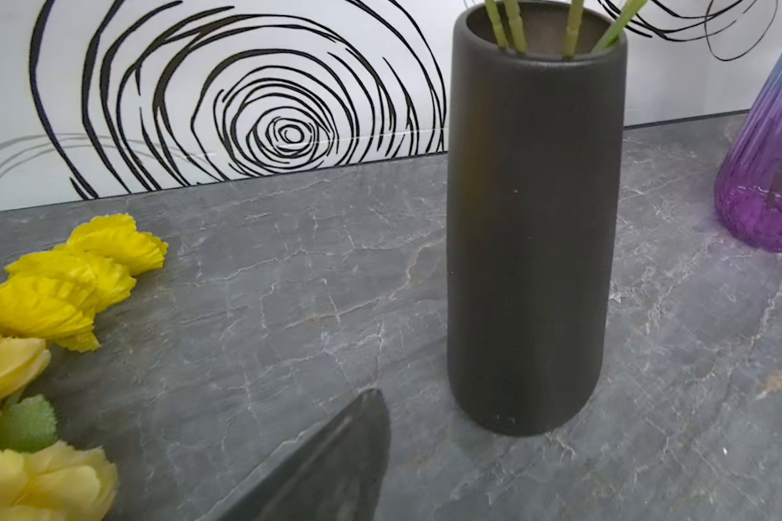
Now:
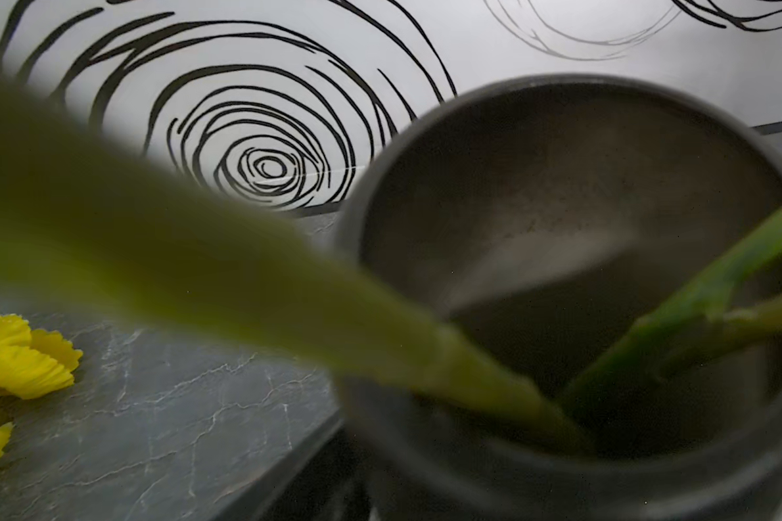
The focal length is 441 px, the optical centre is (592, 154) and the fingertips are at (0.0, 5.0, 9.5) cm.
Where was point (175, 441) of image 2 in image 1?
[246, 299]
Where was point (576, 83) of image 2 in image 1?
[531, 2]
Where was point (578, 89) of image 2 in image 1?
[533, 5]
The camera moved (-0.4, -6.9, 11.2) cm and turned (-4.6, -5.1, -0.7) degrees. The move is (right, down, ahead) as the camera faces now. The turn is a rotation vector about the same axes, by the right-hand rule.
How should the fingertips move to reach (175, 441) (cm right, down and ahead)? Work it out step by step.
Same point in image 1: (246, 299)
Lens distortion: small
With the camera's turn undone = (246, 299) rotated by (4.6, 5.1, 0.7) degrees = (310, 250)
Shift in y = 250 - 441 = -191 px
Pixels from centre = 250 - 154 = 96 px
Depth = (focal length * move down - pixels from centre * move ahead) / shift = (441 * (-6.9) - 96 * 11.2) / (-191) = (-3042.9 - 1075.2) / (-191) = -4118.1 / (-191) = 21.6 cm
Right of the camera ~ -20.5 cm
Down from the camera ~ 13.2 cm
Offset = (right, down, depth) - fingertips = (-20.5, 13.2, 21.6) - (0.0, 5.0, 9.5) = (-20.5, 8.2, 12.1) cm
If I closed now, would that point be between the fingertips? no
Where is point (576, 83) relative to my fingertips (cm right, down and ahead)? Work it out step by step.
Same point in image 1: (531, 2)
Lens distortion: small, but non-square pixels can throw off triangulation
Estimated depth ~ 8.9 cm
Right of the camera = (x - centre x) * depth / focal length = (576 - 592) * 8.9 / 441 = -0.3 cm
Down from the camera = (y - centre y) * depth / focal length = (83 - 154) * 8.9 / 441 = -1.4 cm
Offset = (right, down, depth) - fingertips = (-0.3, -1.4, 8.9) - (0.0, 5.0, 9.5) = (-0.3, -6.4, -0.6) cm
If I closed now, would that point be between the fingertips? no
